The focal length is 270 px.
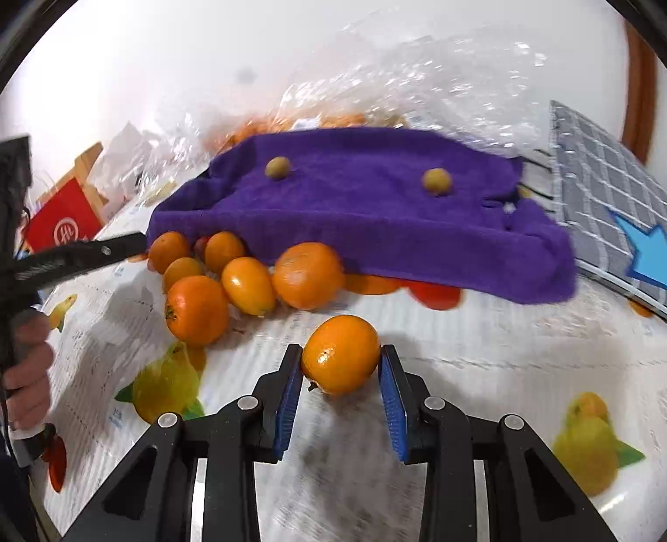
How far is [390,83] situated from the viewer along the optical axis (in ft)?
1.12

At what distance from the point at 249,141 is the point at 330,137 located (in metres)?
0.12

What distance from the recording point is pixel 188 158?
0.37 m

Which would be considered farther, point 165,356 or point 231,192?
point 231,192

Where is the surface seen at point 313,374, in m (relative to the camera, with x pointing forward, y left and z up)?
(0.103, 0.008, -0.042)

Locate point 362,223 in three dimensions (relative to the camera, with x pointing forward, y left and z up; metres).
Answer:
(0.161, -0.017, 0.029)

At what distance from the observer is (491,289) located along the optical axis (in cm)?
14.9

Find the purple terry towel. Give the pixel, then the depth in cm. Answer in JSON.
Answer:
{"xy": [380, 205], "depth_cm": 22.4}

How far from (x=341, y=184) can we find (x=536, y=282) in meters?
0.20

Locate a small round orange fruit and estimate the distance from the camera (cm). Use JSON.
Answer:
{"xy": [340, 354], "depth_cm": 10.2}

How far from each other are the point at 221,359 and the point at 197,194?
201 mm

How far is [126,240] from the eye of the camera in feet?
0.50

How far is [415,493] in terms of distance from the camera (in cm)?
8.0

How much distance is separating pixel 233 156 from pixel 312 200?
0.521 feet

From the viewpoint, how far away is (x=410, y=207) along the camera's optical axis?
0.22m

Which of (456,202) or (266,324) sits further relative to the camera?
(456,202)

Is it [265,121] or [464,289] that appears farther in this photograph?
[265,121]

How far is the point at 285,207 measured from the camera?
245 mm

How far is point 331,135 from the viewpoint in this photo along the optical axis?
0.32 metres
